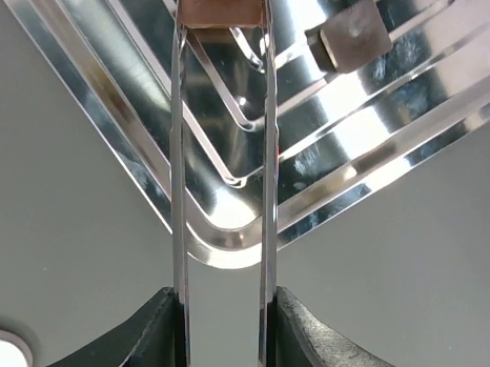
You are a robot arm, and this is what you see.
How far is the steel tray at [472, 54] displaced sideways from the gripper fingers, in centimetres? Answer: Around 13.2 cm right.
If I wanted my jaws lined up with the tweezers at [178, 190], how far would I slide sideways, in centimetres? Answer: Maybe 2.6 cm left.
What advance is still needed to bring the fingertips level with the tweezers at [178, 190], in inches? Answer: Still 3.5 in.
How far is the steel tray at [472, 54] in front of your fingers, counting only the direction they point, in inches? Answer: Approx. 5.4 in.
